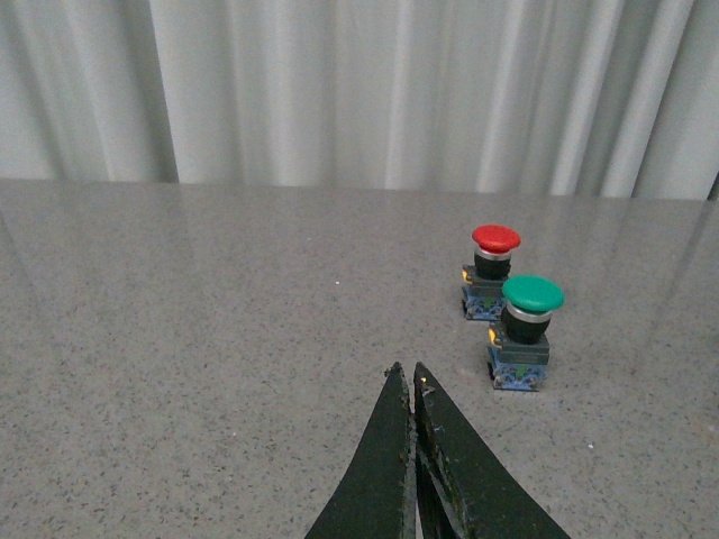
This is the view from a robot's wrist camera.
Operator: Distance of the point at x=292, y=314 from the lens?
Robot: Close to 37.8 cm.
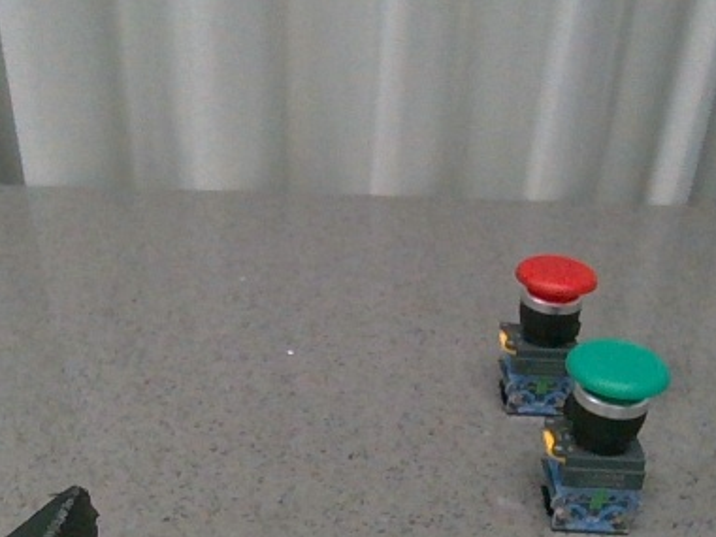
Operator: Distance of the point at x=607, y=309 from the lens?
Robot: Close to 48.9 cm.
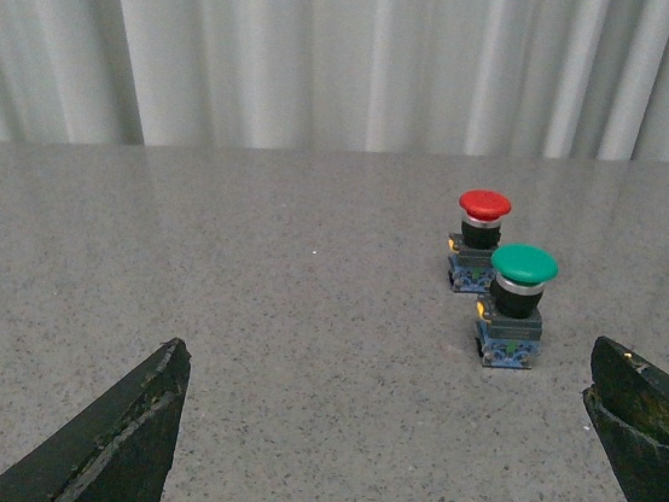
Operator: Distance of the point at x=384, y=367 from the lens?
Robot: Close to 30.3 cm.
